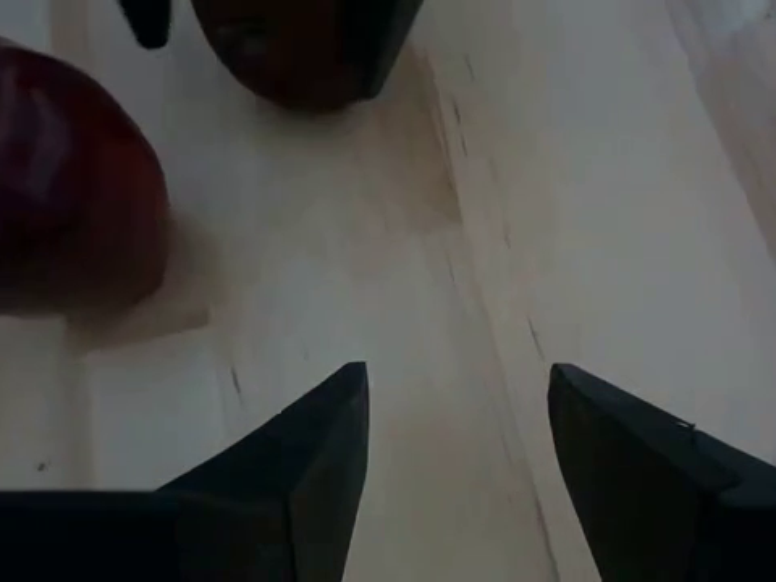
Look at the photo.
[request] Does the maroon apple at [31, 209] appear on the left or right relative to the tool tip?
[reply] left
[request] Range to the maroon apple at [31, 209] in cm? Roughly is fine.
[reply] 11
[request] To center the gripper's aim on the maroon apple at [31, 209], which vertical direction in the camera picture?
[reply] up
